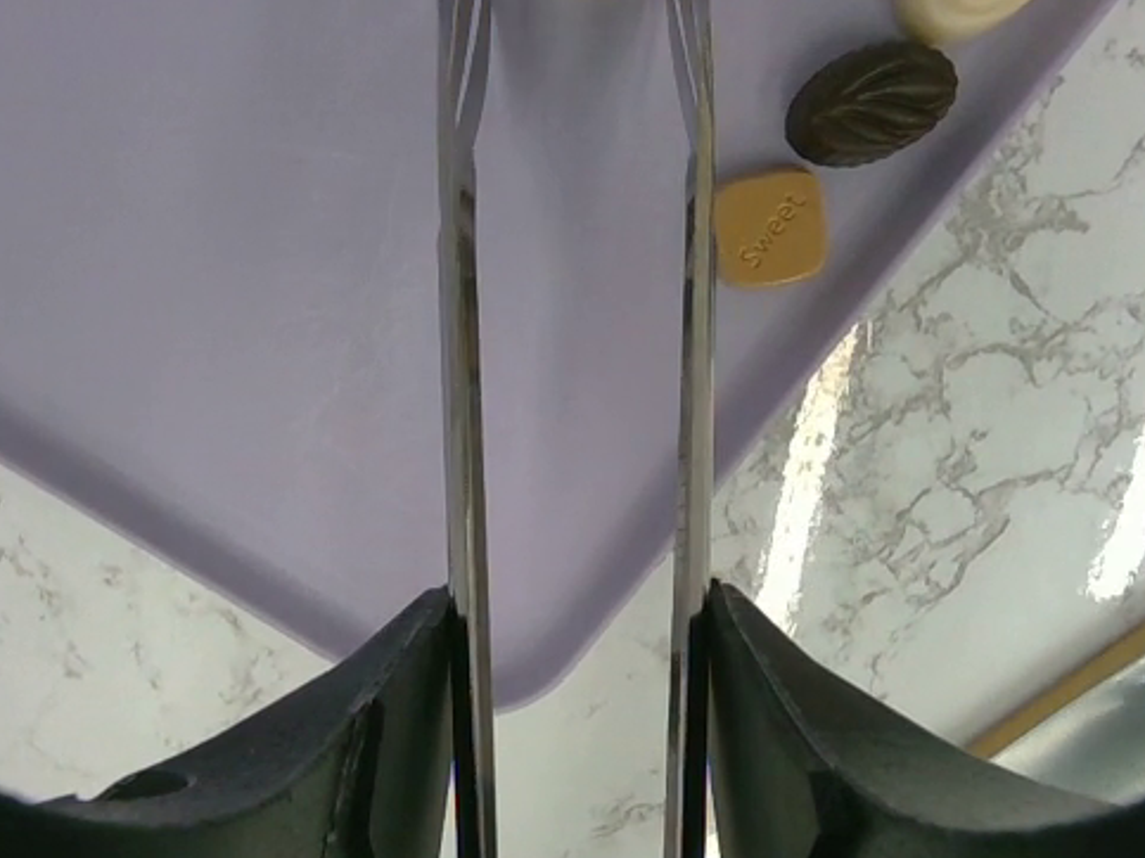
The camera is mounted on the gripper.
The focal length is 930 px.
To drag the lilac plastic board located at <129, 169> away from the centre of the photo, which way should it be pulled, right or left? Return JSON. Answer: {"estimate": "left"}
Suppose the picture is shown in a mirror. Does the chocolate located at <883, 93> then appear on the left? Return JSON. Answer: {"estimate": "yes"}
